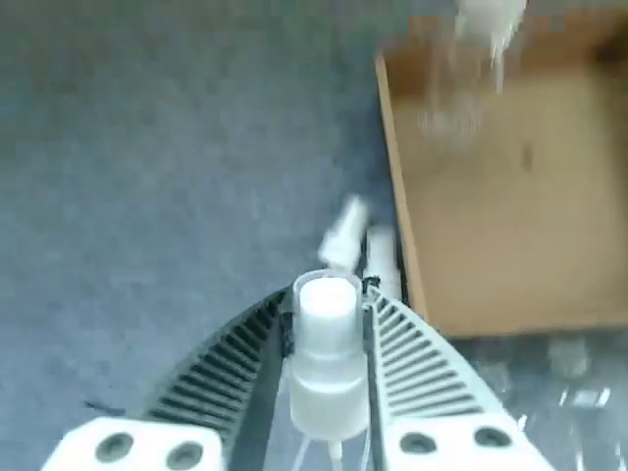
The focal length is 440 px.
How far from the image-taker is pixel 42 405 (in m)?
0.29

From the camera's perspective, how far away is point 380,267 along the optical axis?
251 millimetres

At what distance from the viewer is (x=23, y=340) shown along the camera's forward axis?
0.30 meters

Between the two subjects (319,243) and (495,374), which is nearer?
(495,374)

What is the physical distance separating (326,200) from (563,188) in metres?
0.14

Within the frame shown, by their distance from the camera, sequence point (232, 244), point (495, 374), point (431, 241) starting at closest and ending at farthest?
point (495, 374) < point (431, 241) < point (232, 244)

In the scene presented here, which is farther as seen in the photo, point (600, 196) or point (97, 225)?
point (97, 225)

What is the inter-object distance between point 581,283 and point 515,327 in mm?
64

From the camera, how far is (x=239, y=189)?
29.2cm

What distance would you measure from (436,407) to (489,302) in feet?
0.62

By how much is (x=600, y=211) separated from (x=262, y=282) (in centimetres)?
20.3

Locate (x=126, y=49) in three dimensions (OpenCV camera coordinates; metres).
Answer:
(-0.134, -0.132, 0.318)

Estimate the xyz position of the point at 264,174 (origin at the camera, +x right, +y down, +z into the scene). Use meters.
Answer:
(-0.032, -0.039, 0.290)

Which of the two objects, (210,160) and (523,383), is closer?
(523,383)

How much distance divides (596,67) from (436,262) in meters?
0.15

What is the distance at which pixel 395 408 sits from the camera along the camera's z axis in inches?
3.31

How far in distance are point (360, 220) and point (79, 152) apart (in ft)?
0.67

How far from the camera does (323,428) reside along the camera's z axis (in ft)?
0.44

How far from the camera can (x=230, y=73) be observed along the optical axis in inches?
11.93

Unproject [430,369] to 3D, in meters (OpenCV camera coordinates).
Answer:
(0.025, 0.029, 0.094)

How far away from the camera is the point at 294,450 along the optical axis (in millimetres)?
262

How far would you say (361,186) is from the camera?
0.915 ft

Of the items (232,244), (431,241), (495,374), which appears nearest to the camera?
(495,374)
